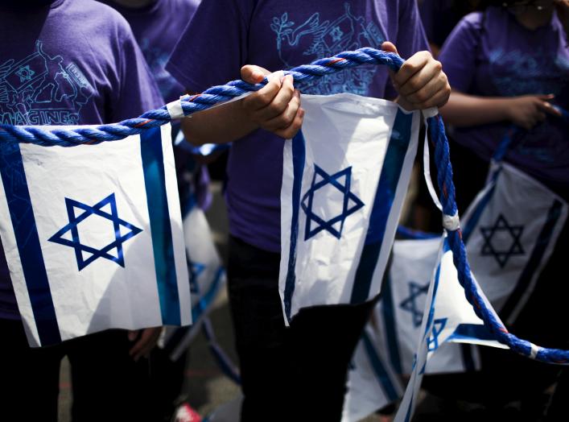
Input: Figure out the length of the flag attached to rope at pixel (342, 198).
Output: 27.0 cm
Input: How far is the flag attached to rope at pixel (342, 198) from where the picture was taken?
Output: 114.4 cm
